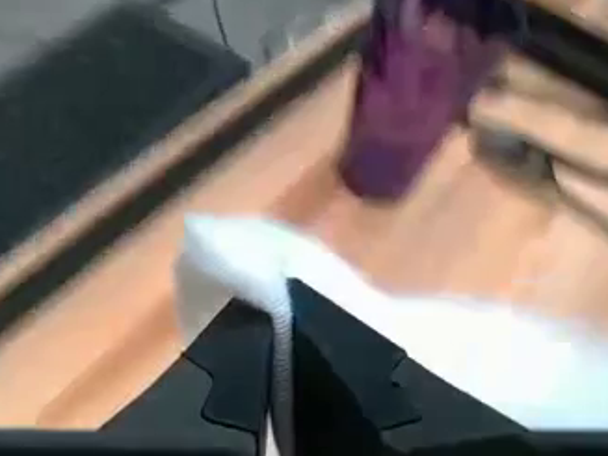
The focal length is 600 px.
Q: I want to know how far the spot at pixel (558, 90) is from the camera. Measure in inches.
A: 23.6 inches
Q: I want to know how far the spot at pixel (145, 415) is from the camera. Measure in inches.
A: 2.3 inches
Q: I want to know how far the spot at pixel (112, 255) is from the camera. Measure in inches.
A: 16.1 inches
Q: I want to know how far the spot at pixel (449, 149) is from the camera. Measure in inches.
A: 20.8 inches
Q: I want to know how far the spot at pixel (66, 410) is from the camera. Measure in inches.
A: 13.5 inches
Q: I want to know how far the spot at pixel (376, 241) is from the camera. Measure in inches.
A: 18.1 inches
